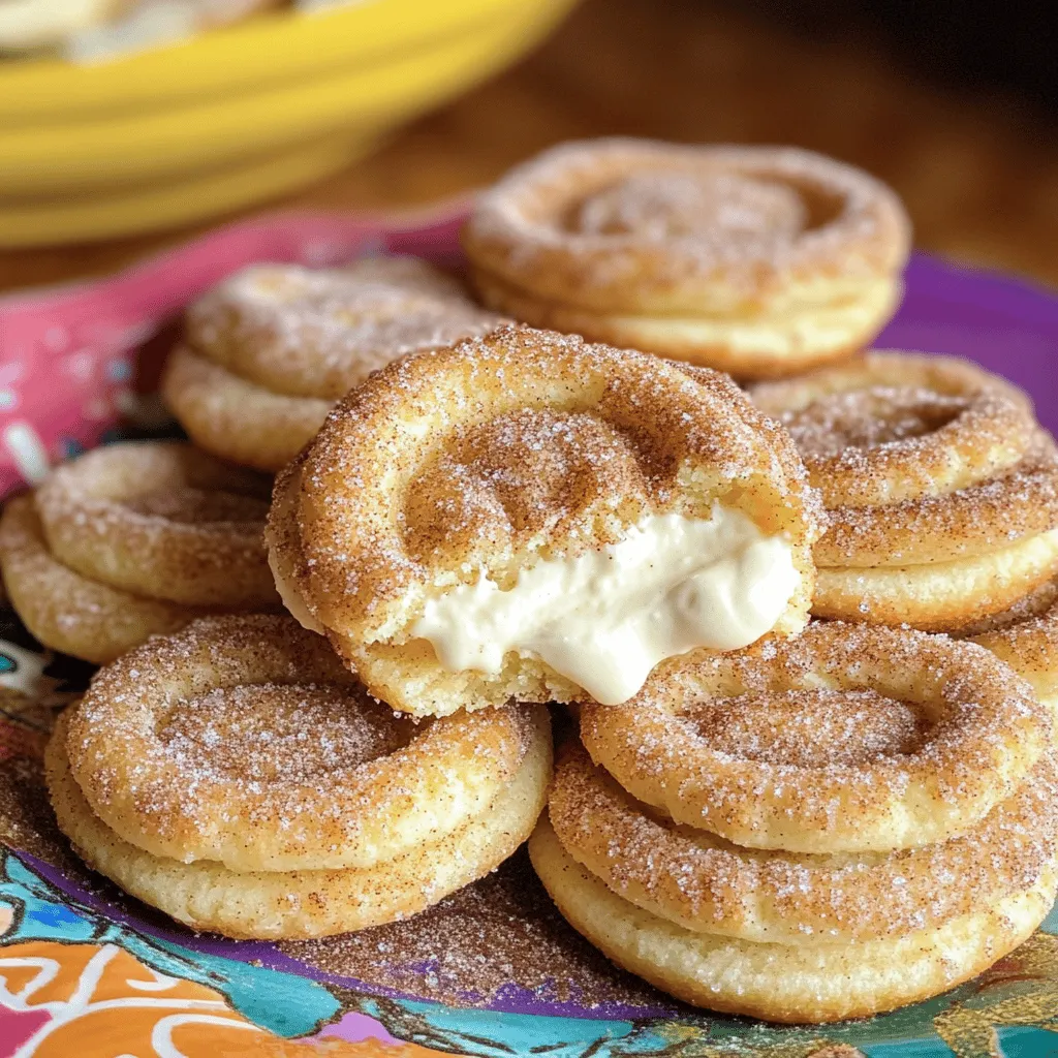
Tell me the distance between the camera and the ring-shaped cookie @ (x=512, y=496). Use a full sentence.
The range from the camera to the ring-shaped cookie @ (x=512, y=496) is 25.8 centimeters.

How wide is the ring-shaped cookie @ (x=512, y=496), so I know how far to open the claw? Use a full sentence.
The ring-shaped cookie @ (x=512, y=496) is roughly 6.5 centimeters across.

How long is the cream cheese filling @ (x=621, y=602) please? Use a full sentence.
End to end, the cream cheese filling @ (x=621, y=602) spans about 4.8 centimeters.

Depth reading at the cream cheese filling @ (x=621, y=602)? Use a full sentence.
The picture puts the cream cheese filling @ (x=621, y=602) at a depth of 25.9 centimeters.

